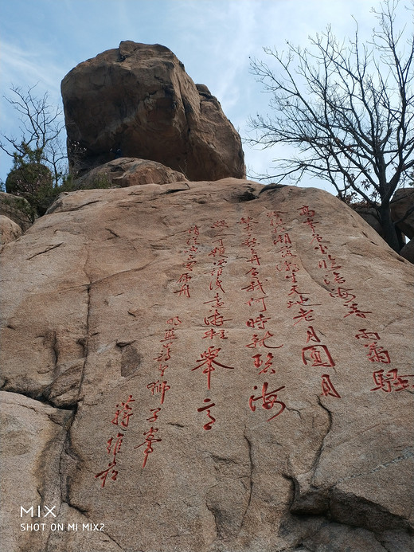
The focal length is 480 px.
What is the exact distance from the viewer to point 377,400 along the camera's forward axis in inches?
110

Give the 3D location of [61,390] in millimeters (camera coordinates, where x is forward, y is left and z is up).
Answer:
(3348, 1019, -804)

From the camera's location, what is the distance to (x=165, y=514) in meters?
2.50

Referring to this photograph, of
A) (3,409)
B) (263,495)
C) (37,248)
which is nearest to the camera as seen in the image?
(263,495)

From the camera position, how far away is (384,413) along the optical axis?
8.86ft

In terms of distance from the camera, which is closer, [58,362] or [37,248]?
[58,362]

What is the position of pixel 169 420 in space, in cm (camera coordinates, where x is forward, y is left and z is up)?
(295, 23, -89)

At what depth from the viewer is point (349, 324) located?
3.39 m

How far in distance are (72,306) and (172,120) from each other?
21.7ft

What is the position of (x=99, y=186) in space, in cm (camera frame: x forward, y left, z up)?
(825, 187, 154)

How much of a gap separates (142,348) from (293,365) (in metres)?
1.11

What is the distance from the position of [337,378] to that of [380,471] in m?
0.67

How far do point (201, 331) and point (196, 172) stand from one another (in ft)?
24.6

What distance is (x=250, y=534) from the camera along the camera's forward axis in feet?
7.75

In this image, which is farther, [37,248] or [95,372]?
[37,248]

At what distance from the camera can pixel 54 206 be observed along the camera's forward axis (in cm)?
585

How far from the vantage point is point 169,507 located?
8.27 feet

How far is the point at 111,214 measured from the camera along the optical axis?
5309mm

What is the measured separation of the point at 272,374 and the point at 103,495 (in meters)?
1.23

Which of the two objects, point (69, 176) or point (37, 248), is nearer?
point (37, 248)

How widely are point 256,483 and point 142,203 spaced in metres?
3.67

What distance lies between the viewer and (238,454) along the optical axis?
268 centimetres

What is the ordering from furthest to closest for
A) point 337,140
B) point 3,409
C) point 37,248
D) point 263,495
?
point 337,140
point 37,248
point 3,409
point 263,495
